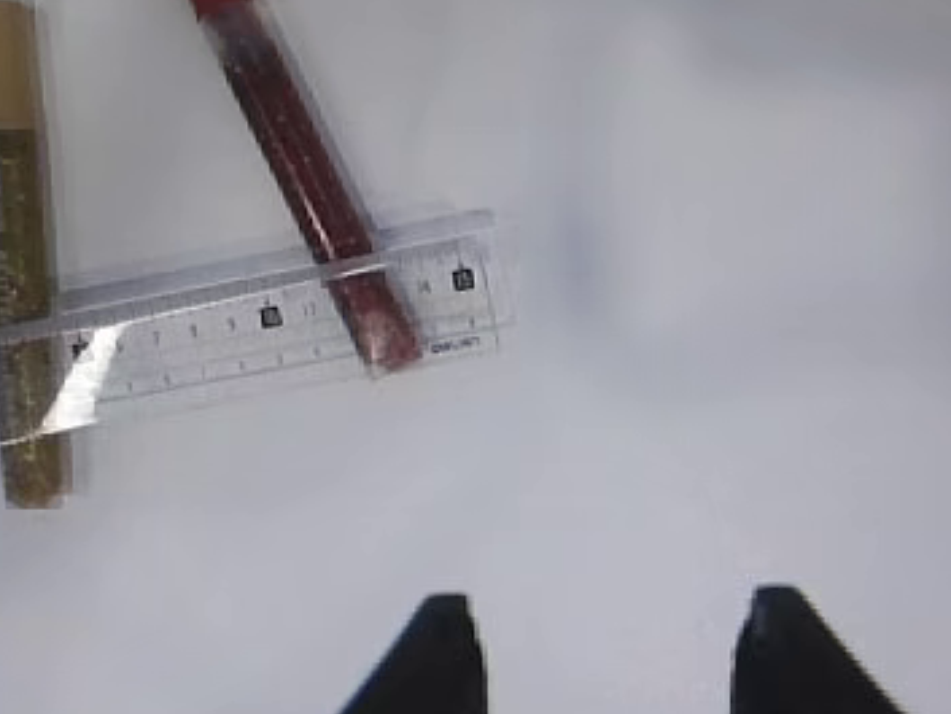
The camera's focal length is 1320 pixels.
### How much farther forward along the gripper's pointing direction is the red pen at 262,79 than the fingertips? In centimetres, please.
22.7 cm in the pointing direction.

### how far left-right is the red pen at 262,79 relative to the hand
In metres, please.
Something like 0.078 m to the left.

